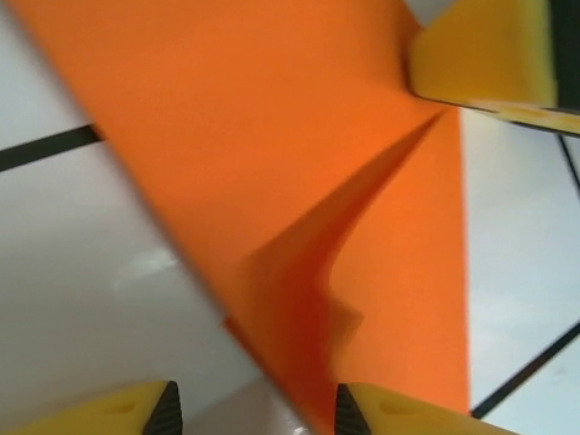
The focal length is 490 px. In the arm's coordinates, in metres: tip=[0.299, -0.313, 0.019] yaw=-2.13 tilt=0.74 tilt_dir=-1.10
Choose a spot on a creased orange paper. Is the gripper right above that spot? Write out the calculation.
Creased orange paper: pixel (232, 58)
Going straight down, the gripper lands at: (236, 395)
Error right in the picture ≈ -0.002 m
Error up in the picture ≈ 0.075 m
Picture right, in the arm's axes = (cos(yaw), sin(yaw)) = (cos(-2.13), sin(-2.13)) = (-0.531, -0.848)
Picture up, in the arm's axes = (-sin(yaw), cos(yaw)) = (0.848, -0.531)
Move = error right × picture right + error up × picture up = -0.002 × (-0.531, -0.848) + 0.075 × (0.848, -0.531) = (0.065, -0.038) m
Goal = tip + move = (0.299, -0.313) + (0.065, -0.038) = (0.364, -0.351) m
Length of the move = √(0.065² + (-0.038)²) = 0.075 m
Lined up (within 0.02 m)? 0.075 ≥ 0.02, so no
